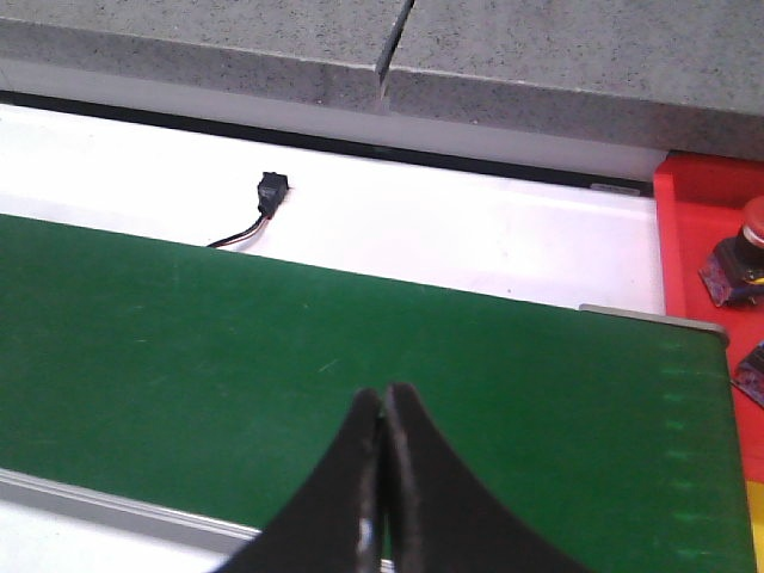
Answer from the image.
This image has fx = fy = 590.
**tcp to the red tray at (701, 190) along the approach axis, how far
[A] 0.351 metres [B] 0.985 metres [C] 0.588 metres [D] 1.652 metres**
[A] 0.351 metres

**How far is the black plug at (275, 185) in front of your fingers, counting only the direction they point?
[A] 0.367 metres [B] 0.640 metres**
[A] 0.367 metres

**Which side of the fingers is the black plug at (275, 185) on, and how far over?
[A] right: 0.088 metres [B] left: 0.088 metres**
[B] left: 0.088 metres

**can u tell if the red tray at (701, 190) is left or right of gripper
[A] left [B] right**
[B] right

